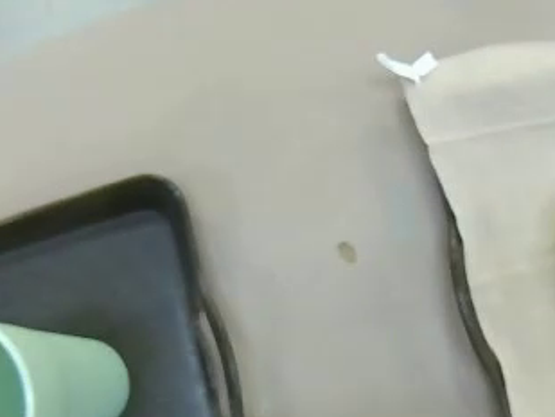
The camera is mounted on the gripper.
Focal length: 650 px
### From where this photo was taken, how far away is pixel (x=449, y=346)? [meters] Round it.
0.44

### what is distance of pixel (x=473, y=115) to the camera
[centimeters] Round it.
43

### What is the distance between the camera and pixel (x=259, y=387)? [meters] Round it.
0.44

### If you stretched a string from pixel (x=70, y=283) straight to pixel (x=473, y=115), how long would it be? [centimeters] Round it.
31

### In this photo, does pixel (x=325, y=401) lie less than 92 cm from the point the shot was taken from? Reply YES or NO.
YES

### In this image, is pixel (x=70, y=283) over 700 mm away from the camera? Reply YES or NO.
NO

